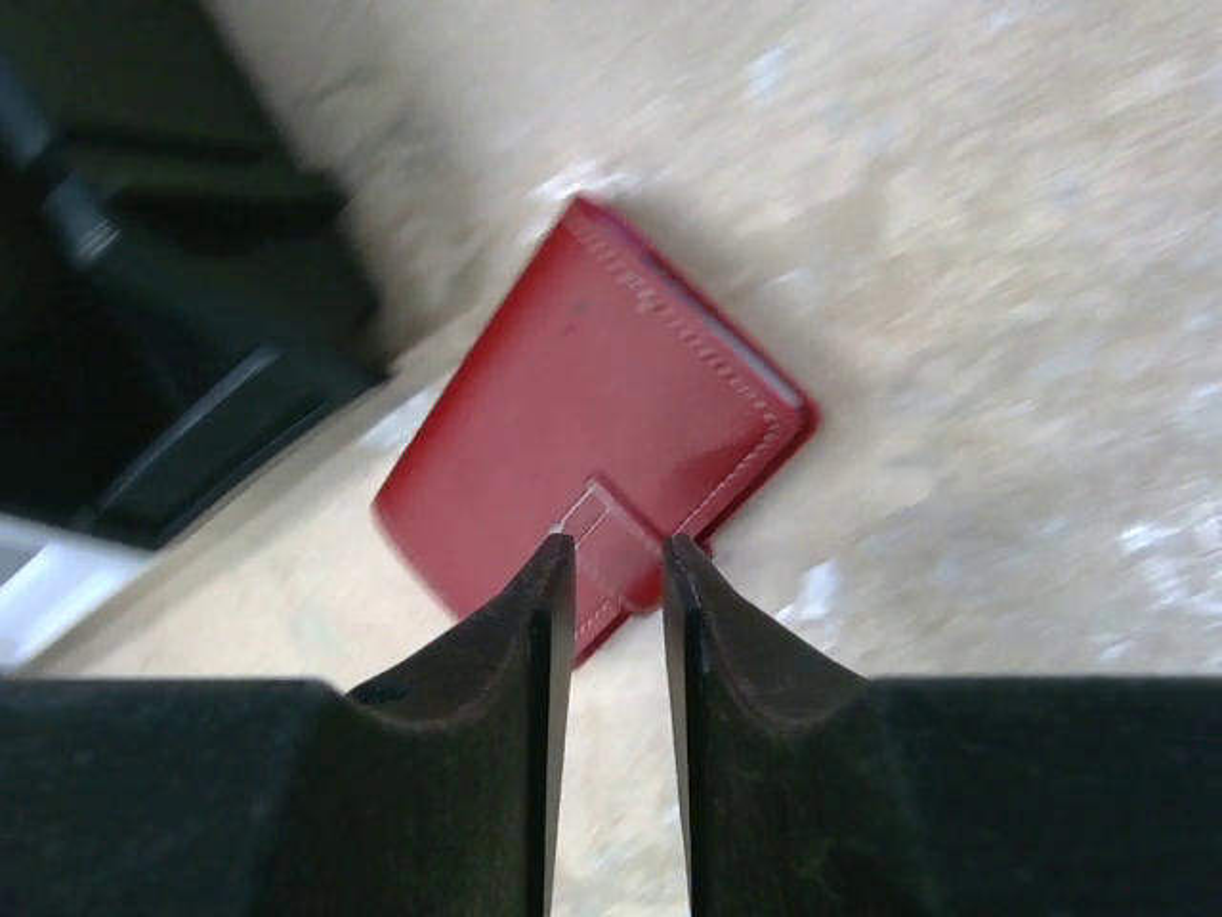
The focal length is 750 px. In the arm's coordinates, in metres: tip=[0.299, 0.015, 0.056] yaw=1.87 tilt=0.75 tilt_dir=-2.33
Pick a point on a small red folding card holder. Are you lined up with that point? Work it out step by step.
Small red folding card holder: at (608, 415)
Spot straight below the gripper: (661, 514)
Gap right in the picture ≈ -0.013 m
Gap up in the picture ≈ 0.022 m
Picture right, in the arm's axes = (cos(yaw), sin(yaw)) = (cos(1.87), sin(1.87)) = (-0.295, 0.956)
Picture up, in the arm's axes = (-sin(yaw), cos(yaw)) = (-0.956, -0.295)
Move = gap right * picture right + gap up * picture up = -0.013 * (-0.295, 0.956) + 0.022 * (-0.956, -0.295) = (-0.017, -0.019) m
Target = tip + move = (0.299, 0.015) + (-0.017, -0.019) = (0.282, -0.004) m
Length of the move = sqrt((-0.017)^2 + (-0.019)^2) = 0.025 m
Lined up (within 0.02 m)? 0.025 >= 0.02, so no
